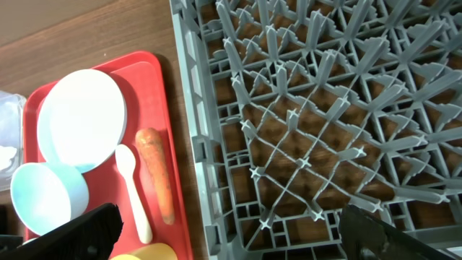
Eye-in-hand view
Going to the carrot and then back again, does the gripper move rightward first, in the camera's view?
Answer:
No
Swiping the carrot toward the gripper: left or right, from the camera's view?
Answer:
Right
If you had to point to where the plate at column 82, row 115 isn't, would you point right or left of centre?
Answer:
Right
